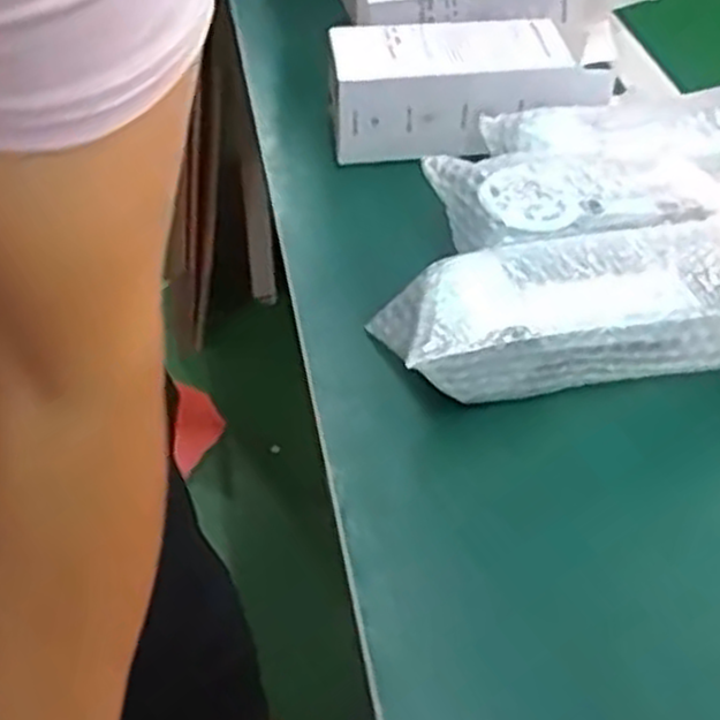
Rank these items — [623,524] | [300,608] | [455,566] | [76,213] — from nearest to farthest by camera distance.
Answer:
[76,213], [623,524], [455,566], [300,608]

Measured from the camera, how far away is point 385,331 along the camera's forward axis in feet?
1.698

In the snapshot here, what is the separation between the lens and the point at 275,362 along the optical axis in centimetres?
137.9

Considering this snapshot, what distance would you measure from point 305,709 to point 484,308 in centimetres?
105.4

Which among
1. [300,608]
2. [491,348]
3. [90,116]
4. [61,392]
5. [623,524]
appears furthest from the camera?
[300,608]

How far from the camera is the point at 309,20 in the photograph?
0.835 m

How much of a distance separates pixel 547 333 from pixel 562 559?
0.507 ft

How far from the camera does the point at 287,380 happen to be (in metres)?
1.374

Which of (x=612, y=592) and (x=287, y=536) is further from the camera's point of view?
(x=287, y=536)

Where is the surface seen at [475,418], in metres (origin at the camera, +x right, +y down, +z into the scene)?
(0.071, 0.036, 0.558)

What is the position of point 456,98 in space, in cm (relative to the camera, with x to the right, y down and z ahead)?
(6.8, -18.4, 63.2)

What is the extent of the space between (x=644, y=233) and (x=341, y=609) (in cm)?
97.8

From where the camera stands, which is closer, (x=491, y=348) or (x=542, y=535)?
(x=491, y=348)

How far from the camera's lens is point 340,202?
0.670 metres

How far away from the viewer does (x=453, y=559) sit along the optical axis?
0.584m

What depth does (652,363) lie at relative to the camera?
1.614 feet

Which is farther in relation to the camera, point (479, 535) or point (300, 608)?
point (300, 608)

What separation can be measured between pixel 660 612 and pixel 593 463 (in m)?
0.088

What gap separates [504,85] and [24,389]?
0.428 m

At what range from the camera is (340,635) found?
1351 mm

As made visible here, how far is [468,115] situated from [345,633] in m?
0.923

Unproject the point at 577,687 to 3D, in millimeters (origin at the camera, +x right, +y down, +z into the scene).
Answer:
(130, 195, 547)

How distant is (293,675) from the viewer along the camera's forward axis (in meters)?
1.379
